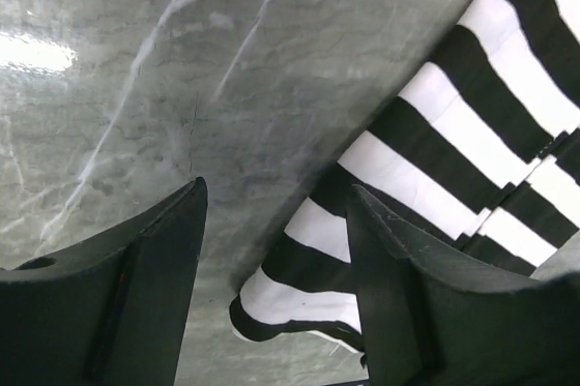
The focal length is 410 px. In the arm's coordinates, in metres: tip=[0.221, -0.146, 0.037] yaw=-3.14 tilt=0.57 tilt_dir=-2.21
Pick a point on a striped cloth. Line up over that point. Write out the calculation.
Striped cloth: at (496, 151)
Going straight down, the gripper lands at: (254, 157)
Offset right in the picture ≈ 0.127 m
Offset up in the picture ≈ -0.012 m
Picture right, in the arm's axes = (cos(yaw), sin(yaw)) = (cos(-3.14), sin(-3.14)) = (-1.000, -0.002)
Picture up, in the arm's axes = (-sin(yaw), cos(yaw)) = (0.002, -1.000)
Move = offset right × picture right + offset up × picture up = 0.127 × (-1.000, -0.002) + (-0.012) × (0.002, -1.000) = (-0.127, 0.012) m
Target = tip + move = (0.221, -0.146) + (-0.127, 0.012) = (0.094, -0.134) m
Length of the move = √((-0.127)² + 0.012²) = 0.128 m
Lined up before the move (within 0.02 m)? 0.128 ≥ 0.02, so no
